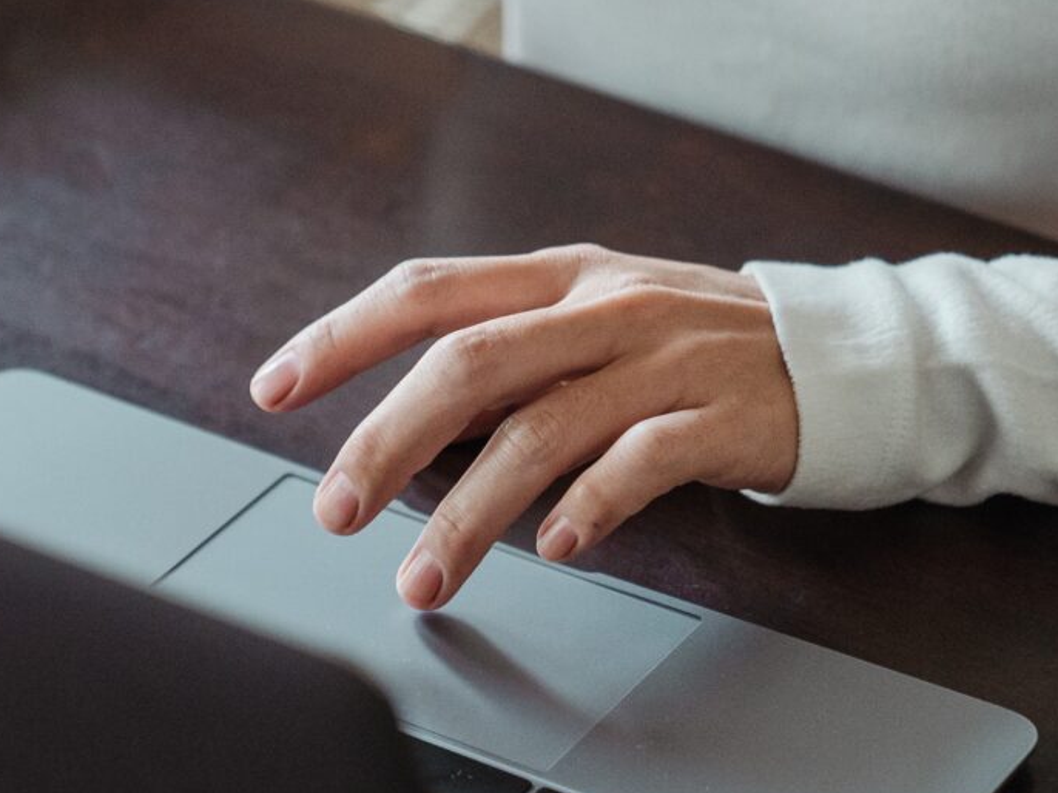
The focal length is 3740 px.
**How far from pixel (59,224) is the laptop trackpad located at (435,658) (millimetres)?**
approx. 210 millimetres

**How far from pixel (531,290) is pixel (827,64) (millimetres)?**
approx. 264 millimetres

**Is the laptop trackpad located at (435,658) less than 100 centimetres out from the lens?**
yes

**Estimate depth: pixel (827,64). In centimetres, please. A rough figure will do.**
approx. 108 centimetres

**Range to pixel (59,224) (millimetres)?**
approx. 958 millimetres

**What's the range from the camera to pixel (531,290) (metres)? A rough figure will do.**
approx. 0.85 metres

